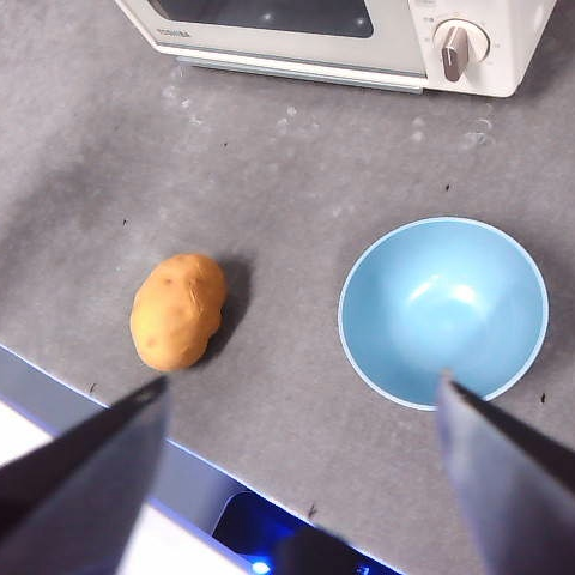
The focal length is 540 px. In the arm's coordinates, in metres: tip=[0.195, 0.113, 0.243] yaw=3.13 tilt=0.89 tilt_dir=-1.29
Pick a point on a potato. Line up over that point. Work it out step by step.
Potato: at (179, 310)
Where the gripper would land: (427, 491)
Error right in the image ≈ -0.158 m
Error up in the image ≈ 0.121 m
Image right, in the arm's axes = (cos(yaw), sin(yaw)) = (cos(3.13), sin(3.13)) = (-1.000, 0.012)
Image up, in the arm's axes = (-sin(yaw), cos(yaw)) = (-0.012, -1.000)
Move = error right × image right + error up × image up = -0.158 × (-1.000, 0.012) + 0.121 × (-0.012, -1.000) = (0.157, -0.123) m
Goal = tip + move = (0.195, 0.113) + (0.157, -0.123) = (0.352, -0.010) m
Distance to move = √(0.157² + (-0.123)²) = 0.199 m
Lined up already (within 0.02 m)? 0.199 ≥ 0.02, so no
